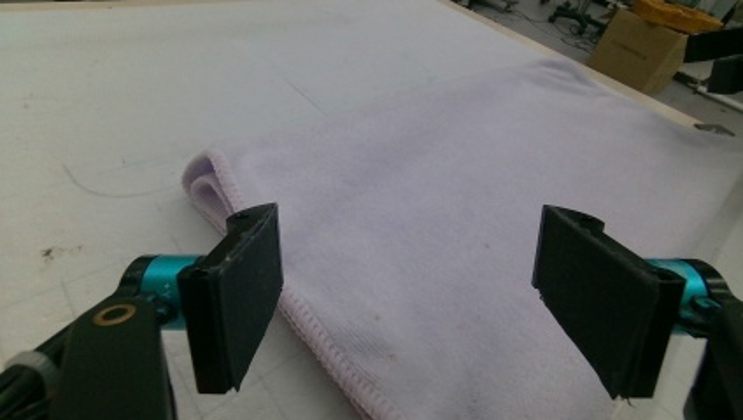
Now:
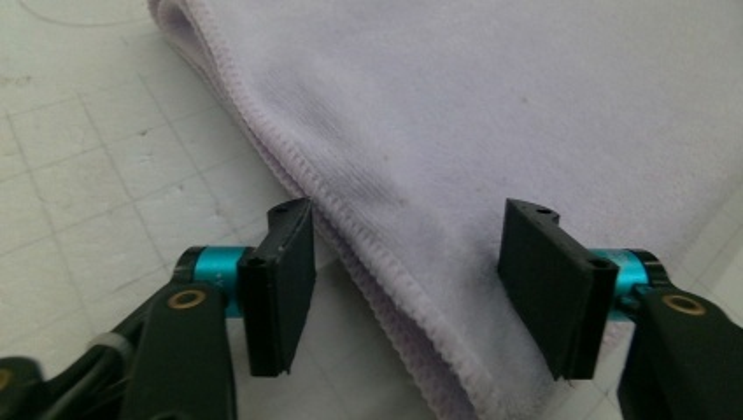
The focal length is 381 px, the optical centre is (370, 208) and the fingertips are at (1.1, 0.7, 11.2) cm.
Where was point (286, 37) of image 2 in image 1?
[297, 207]
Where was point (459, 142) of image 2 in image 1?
[440, 287]
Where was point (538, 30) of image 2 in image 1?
[495, 181]
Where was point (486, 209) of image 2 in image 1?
[468, 341]
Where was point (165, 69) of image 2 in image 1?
[194, 230]
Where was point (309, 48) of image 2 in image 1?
[315, 218]
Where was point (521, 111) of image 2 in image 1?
[485, 255]
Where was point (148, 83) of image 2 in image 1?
[179, 244]
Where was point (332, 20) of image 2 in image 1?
[331, 190]
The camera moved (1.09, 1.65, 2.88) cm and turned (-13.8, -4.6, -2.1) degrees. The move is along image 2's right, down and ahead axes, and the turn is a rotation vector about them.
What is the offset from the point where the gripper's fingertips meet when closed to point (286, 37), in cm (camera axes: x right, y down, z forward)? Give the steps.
In image 1: (297, 207)
Lens distortion: small
With the camera's turn undone = (297, 207) rotated by (13.8, 4.6, 2.1) degrees = (328, 112)
Disparity in y = 112 - 37 = 75 px
Pixels from centre = 112 - 208 = -96 px
Depth = (focal length · move down - pixels from centre · move ahead) / disparity = (381 · 1.65 - (-96) · 2.88) / 75 = (628.65 - (-276.48)) / 75 = 905.13 / 75 = 12.1 cm
Right of the camera = (x - centre x) · depth / focal length = (286 - 370) · 12.1 / 381 = -2.7 cm
Down from the camera = (y - centre y) · depth / focal length = (37 - 208) · 12.1 / 381 = -5.4 cm
Offset = (right, down, depth) - fingertips = (-2.7, -5.4, 12.1) - (1.1, 0.7, 11.2) = (-3.8, -6.1, 0.9) cm
Between the fingers? no
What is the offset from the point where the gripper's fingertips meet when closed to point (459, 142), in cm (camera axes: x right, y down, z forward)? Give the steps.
In image 1: (440, 287)
Lens distortion: small
With the camera's turn undone = (440, 287) rotated by (13.8, 4.6, 2.1) degrees = (469, 198)
Disparity in y = 198 - 142 = 56 px
Pixels from centre = 198 - 208 = -10 px
Depth = (focal length · move down - pixels from centre · move ahead) / disparity = (381 · 1.65 - (-10) · 2.88) / 56 = (628.65 - (-28.8)) / 56 = 657.45 / 56 = 11.7 cm
Right of the camera = (x - centre x) · depth / focal length = (459 - 370) · 11.7 / 381 = 2.7 cm
Down from the camera = (y - centre y) · depth / focal length = (142 - 208) · 11.7 / 381 = -2.0 cm
Offset = (right, down, depth) - fingertips = (2.7, -2.0, 11.7) - (1.1, 0.7, 11.2) = (1.6, -2.7, 0.5) cm
Between the fingers? no
